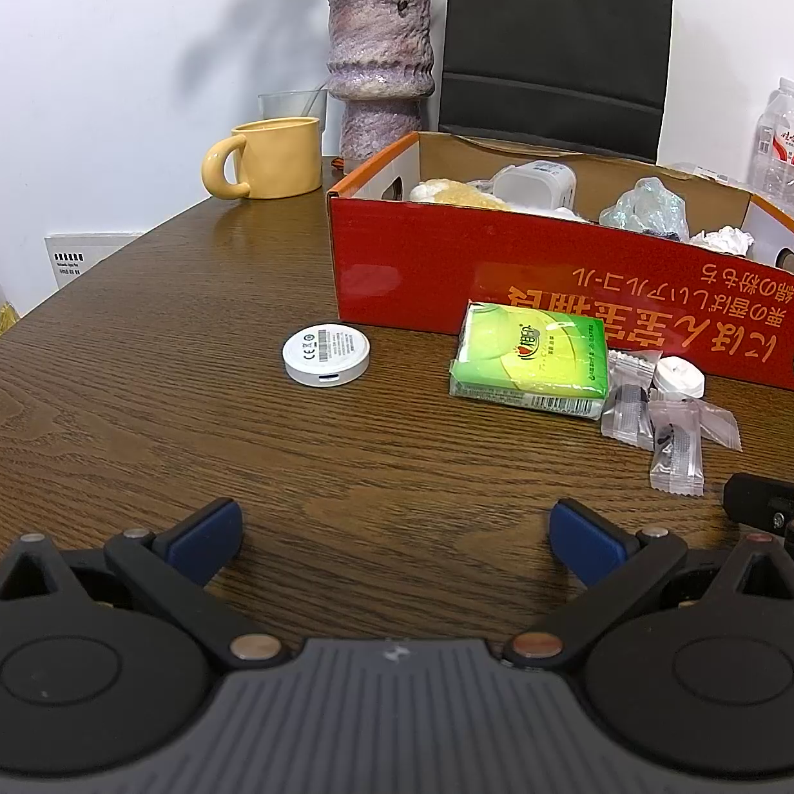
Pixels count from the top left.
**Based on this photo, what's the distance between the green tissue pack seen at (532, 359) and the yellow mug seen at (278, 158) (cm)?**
36.8 cm

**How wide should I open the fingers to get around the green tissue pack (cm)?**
6.4 cm

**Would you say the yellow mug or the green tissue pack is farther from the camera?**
The yellow mug

